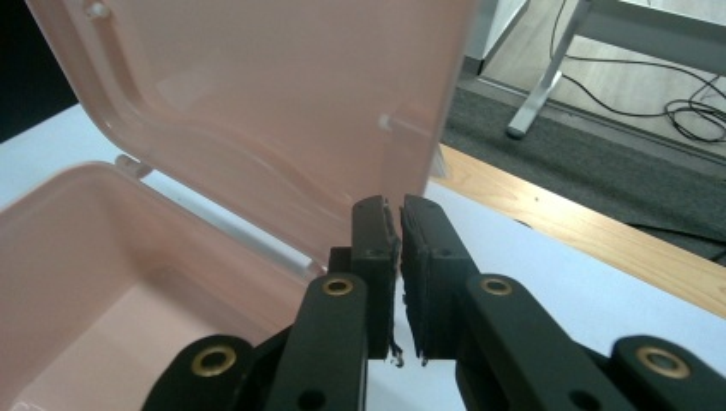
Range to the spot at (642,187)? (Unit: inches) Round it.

49 inches

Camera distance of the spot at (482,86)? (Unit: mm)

1575 millimetres

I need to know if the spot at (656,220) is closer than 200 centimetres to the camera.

yes

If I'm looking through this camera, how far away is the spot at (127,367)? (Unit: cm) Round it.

28 centimetres

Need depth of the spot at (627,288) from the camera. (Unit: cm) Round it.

33 centimetres

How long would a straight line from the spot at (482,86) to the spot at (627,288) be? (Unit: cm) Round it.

140 centimetres

